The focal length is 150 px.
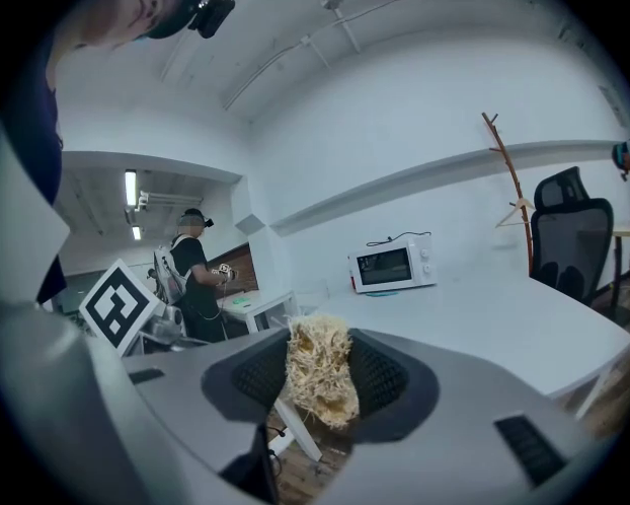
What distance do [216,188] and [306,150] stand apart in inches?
83.03

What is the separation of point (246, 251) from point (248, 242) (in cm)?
24.0

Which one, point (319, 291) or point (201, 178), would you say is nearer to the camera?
point (319, 291)

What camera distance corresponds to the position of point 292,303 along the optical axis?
1.393 meters

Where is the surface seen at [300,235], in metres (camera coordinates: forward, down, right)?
(1.594, -0.176, -0.154)

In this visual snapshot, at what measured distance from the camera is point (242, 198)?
1.600m

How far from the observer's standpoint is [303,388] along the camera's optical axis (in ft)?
0.282

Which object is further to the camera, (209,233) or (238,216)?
(209,233)

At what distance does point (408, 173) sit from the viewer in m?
0.958

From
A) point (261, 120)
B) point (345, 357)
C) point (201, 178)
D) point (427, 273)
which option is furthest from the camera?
point (201, 178)

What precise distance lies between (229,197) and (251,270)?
1.225 metres

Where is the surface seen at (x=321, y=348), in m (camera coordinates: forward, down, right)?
(0.097, 0.067, 0.005)

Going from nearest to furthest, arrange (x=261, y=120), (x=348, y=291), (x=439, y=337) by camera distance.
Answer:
(x=439, y=337) < (x=348, y=291) < (x=261, y=120)

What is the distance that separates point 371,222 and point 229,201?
214.7cm

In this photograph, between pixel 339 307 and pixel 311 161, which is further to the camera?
pixel 311 161

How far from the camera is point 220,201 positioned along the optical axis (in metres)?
2.368

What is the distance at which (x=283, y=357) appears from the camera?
94 millimetres

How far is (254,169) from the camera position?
1.640m

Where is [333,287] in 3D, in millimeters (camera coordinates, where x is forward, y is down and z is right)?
(1417, 330, 177)

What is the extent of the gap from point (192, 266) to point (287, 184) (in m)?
1.122

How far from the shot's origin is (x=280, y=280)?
1620 millimetres

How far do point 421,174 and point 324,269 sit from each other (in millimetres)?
1147

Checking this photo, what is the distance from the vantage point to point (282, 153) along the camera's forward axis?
4.810 ft
